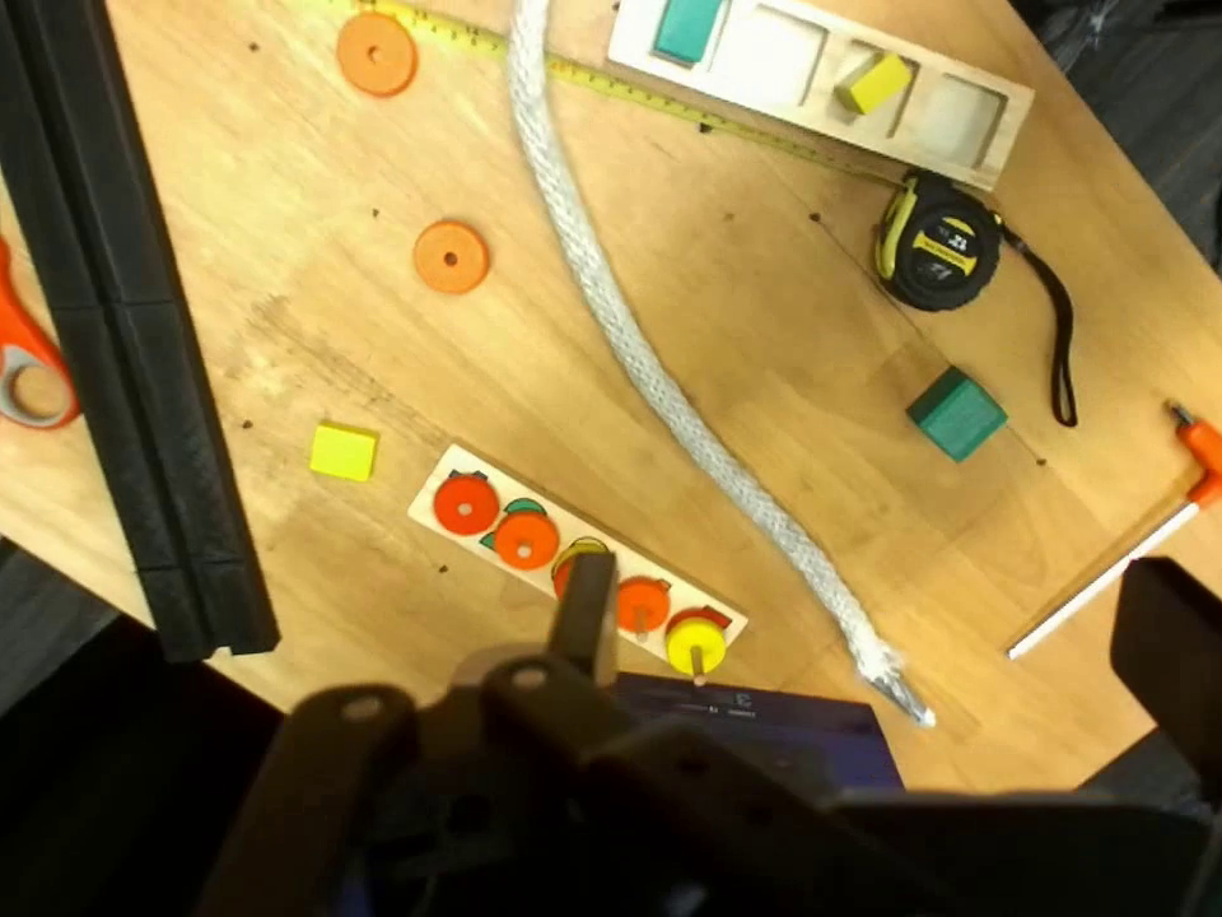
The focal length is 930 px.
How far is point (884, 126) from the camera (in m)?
0.481
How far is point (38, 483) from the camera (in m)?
0.531
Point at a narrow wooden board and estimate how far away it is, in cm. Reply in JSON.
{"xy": [789, 49], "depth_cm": 46.7}
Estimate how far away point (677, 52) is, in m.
0.439
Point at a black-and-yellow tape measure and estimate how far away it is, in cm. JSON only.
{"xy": [942, 233], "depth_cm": 47.7}
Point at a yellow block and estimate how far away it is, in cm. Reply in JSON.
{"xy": [863, 93], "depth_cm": 45.6}
